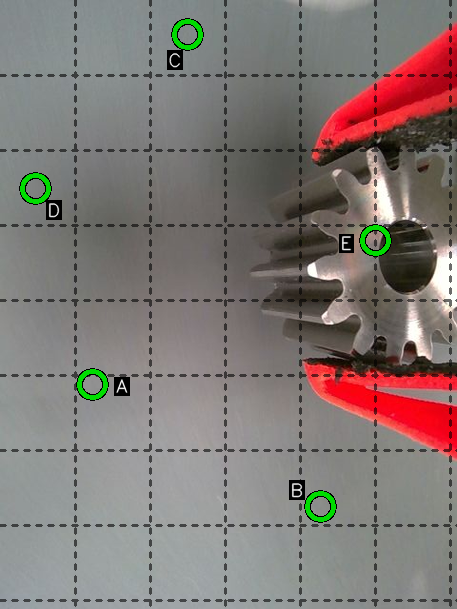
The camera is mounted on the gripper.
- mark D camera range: 12.0 centimeters
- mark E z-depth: 7.6 centimeters
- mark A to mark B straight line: 11.7 centimeters
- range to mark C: 13.3 centimeters
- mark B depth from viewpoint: 16.8 centimeters
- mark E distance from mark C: 11.2 centimeters
